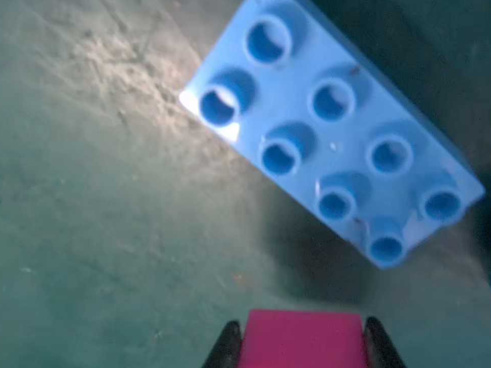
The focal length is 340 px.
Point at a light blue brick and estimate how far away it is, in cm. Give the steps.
Location: (286, 90)
Edge pixels: (225, 30), (429, 235)
Size in the image = sqrt((429 - 225)^2 + (235 - 30)^2) = 289 px
True size: about 6.1 cm
Depth = focal length * true size / size in the image = 340 * 6.1 / 289 = 7.2 cm
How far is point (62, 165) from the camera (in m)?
0.109
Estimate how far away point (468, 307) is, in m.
0.118
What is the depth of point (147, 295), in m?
0.130
